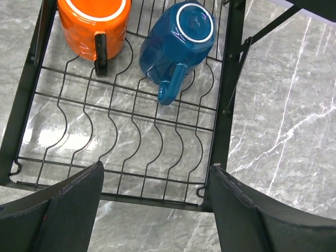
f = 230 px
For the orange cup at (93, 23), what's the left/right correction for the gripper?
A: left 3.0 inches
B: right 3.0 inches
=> A
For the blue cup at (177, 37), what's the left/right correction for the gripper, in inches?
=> Right 0.7 inches.
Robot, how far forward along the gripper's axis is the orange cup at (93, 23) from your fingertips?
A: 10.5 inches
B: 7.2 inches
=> B
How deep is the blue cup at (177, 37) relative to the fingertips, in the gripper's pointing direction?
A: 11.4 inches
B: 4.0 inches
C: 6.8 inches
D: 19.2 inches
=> C
